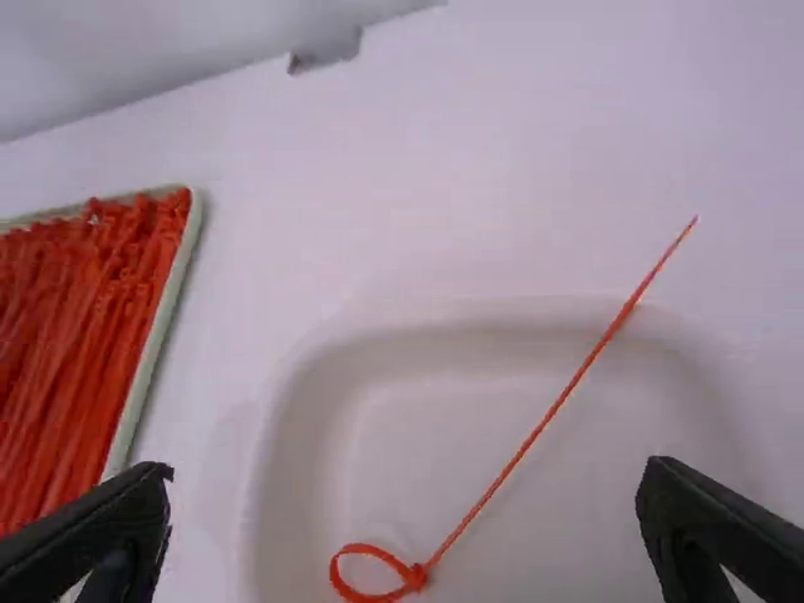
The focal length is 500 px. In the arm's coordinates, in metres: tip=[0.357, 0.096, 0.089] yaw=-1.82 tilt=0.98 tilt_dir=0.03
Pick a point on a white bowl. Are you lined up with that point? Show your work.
White bowl: pixel (292, 416)
Where the gripper would land if lowered straight down: (526, 523)
Error right in the picture ≈ -0.096 m
Error up in the picture ≈ 0.047 m
Picture right, in the arm's axes = (cos(yaw), sin(yaw)) = (cos(-1.82), sin(-1.82)) = (-0.247, -0.969)
Picture up, in the arm's axes = (-sin(yaw), cos(yaw)) = (0.969, -0.247)
Move = error right × picture right + error up × picture up = -0.096 × (-0.247, -0.969) + 0.047 × (0.969, -0.247) = (0.069, 0.081) m
Target = tip + move = (0.357, 0.096) + (0.069, 0.081) = (0.426, 0.177) m
Length of the move = √(0.069² + 0.081²) = 0.106 m
Lined up (within 0.02 m)? 0.106 ≥ 0.02, so no
